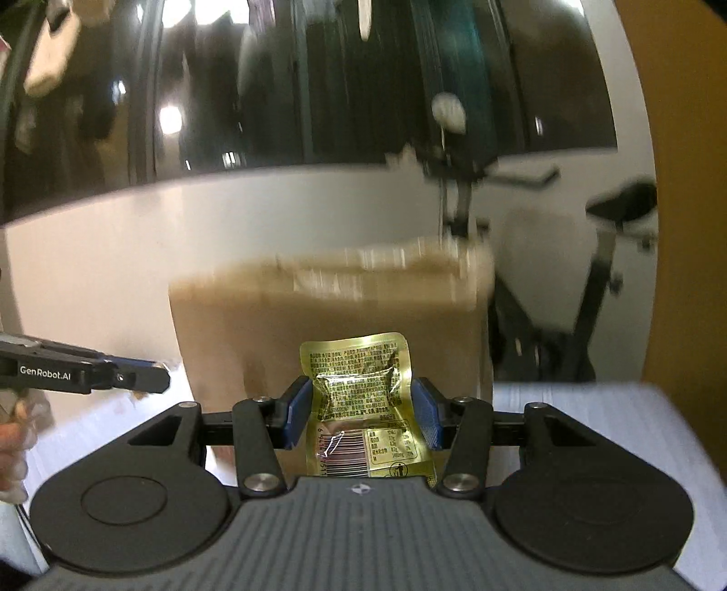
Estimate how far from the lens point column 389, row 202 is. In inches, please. 61.1 inches, roughly.
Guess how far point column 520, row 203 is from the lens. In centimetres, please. Approximately 130.0 centimetres.
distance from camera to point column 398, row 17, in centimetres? Depth: 150.1 centimetres.
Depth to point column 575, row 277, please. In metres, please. The depth is 1.133 metres.
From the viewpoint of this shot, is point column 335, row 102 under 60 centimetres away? No.
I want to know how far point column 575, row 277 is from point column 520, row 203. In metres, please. Just about 0.394 metres.
